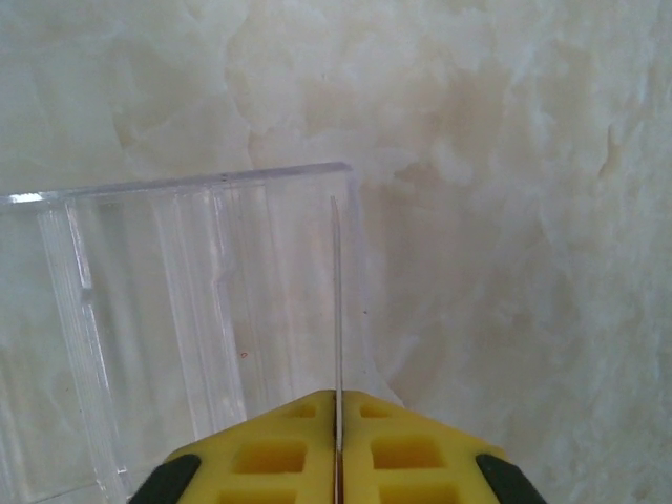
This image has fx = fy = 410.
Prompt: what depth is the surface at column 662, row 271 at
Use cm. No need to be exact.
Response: 26 centimetres

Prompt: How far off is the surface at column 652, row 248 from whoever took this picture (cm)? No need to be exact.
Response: 25 centimetres

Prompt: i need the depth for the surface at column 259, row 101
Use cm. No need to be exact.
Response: 16 centimetres

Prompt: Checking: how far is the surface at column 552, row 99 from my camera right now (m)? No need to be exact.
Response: 0.21 metres

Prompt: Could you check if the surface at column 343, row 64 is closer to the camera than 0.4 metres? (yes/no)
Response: yes

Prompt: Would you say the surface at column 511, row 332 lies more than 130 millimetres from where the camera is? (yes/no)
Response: yes

